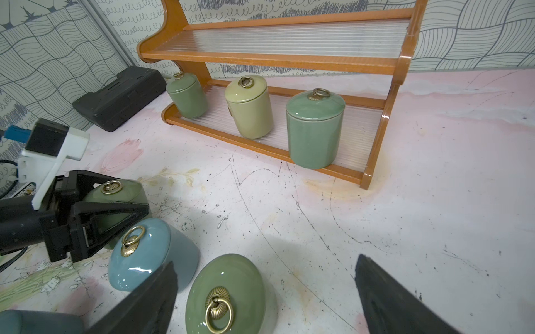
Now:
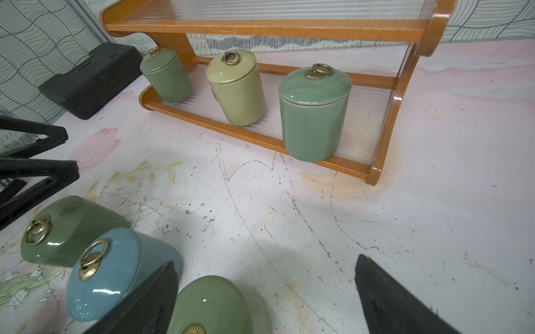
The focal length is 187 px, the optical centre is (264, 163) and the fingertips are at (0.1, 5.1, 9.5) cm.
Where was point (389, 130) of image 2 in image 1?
[379, 143]
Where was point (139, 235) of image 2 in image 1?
[169, 225]
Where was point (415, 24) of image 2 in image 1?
[388, 62]
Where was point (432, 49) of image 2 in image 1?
[402, 80]
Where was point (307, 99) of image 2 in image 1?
[309, 116]
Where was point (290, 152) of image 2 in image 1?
[294, 161]
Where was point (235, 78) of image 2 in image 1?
[248, 98]
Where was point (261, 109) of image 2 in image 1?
[269, 125]
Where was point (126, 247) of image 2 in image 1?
[159, 233]
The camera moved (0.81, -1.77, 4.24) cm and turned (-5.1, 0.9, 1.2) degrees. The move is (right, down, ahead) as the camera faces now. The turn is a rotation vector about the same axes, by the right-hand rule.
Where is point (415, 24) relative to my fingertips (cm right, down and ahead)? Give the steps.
Match in image 1: (388, 62)
Lens distortion: small
With the camera's turn undone = (388, 62) rotated by (5.1, -0.9, -1.2) degrees = (388, 38)
Shift in x = 388 - 415 = -27 px
Pixels from centre = 388 - 264 = 124 px
Depth = (focal length * move right - pixels from centre * move ahead) / shift = (187 * 0.81 - 124 * 4.24) / (-27) = (151.47 - 525.76) / (-27) = -374.29 / (-27) = 13.9 cm
Right of the camera: about 11.2 cm
Down from the camera: about -9.6 cm
From the fingertips = (right, down, depth) - fingertips = (11.2, -9.6, 13.9) - (0.1, 5.1, 9.5) = (11.1, -14.7, 4.4) cm
Would the fingertips close on that exact spot? no
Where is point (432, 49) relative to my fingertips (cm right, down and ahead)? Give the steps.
Match in image 1: (402, 80)
Lens distortion: small
With the camera's turn undone = (402, 80) rotated by (5.1, -0.9, -1.2) degrees = (402, 57)
Shift in x = 402 - 432 = -30 px
Pixels from centre = 402 - 264 = 138 px
Depth = (focal length * move right - pixels from centre * move ahead) / shift = (187 * 0.81 - 138 * 4.24) / (-30) = (151.47 - 585.12) / (-30) = -433.65 / (-30) = 14.5 cm
Right of the camera: about 13.0 cm
Down from the camera: about -8.2 cm
From the fingertips = (right, down, depth) - fingertips = (13.0, -8.2, 14.5) - (0.1, 5.1, 9.5) = (12.9, -13.3, 5.0) cm
Would the fingertips close on that exact spot? no
